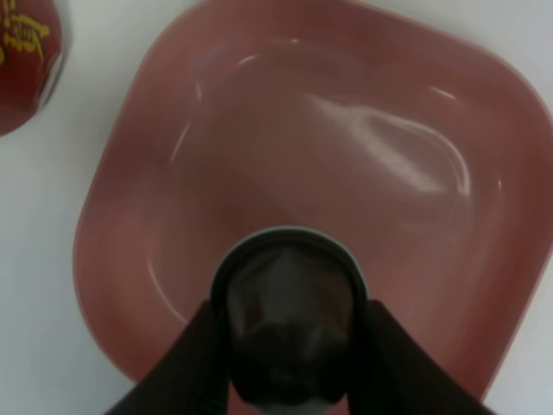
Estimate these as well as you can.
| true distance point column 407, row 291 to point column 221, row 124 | 3.2 inches. |
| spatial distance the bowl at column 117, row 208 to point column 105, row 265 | 0.8 inches. |
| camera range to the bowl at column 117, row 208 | 7.2 inches. |
